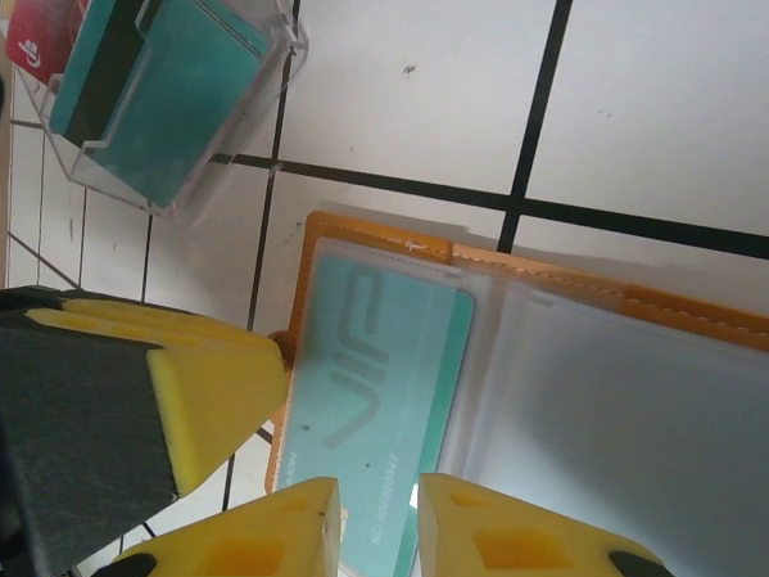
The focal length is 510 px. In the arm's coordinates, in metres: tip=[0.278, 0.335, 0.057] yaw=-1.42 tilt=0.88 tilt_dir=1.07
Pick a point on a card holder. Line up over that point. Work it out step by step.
Card holder: pixel (615, 405)
Going straight down, the gripper lands at: (481, 463)
Gap right in the picture ≈ 0.030 m
Gap up in the picture ≈ 0.017 m
Picture right, in the arm's axes = (cos(yaw), sin(yaw)) = (cos(-1.42), sin(-1.42)) = (0.150, -0.989)
Picture up, in the arm's axes = (-sin(yaw), cos(yaw)) = (0.989, 0.150)
Move = gap right * picture right + gap up * picture up = 0.030 * (0.150, -0.989) + 0.017 * (0.989, 0.150) = (0.021, -0.027) m
Target = tip + move = (0.278, 0.335) + (0.021, -0.027) = (0.299, 0.308) m
Length of the move = sqrt(0.021^2 + (-0.027)^2) = 0.034 m
Lined up before the move (within 0.02 m)? 0.034 >= 0.02, so no
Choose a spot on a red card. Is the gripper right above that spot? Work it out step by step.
Red card: pixel (44, 26)
Going straight down, the gripper lands at: (481, 463)
Gap right in the picture ≈ -0.156 m
Gap up in the picture ≈ 0.150 m
Picture right, in the arm's axes = (cos(yaw), sin(yaw)) = (cos(-1.42), sin(-1.42)) = (0.150, -0.989)
Picture up, in the arm's axes = (-sin(yaw), cos(yaw)) = (0.989, 0.150)
Move = gap right * picture right + gap up * picture up = -0.156 * (0.150, -0.989) + 0.150 * (0.989, 0.150) = (0.125, 0.177) m
Target = tip + move = (0.278, 0.335) + (0.125, 0.177) = (0.403, 0.512) m
Length of the move = sqrt(0.125^2 + 0.177^2) = 0.217 m
Lined up (within 0.02 m)? 0.217 >= 0.02, so no
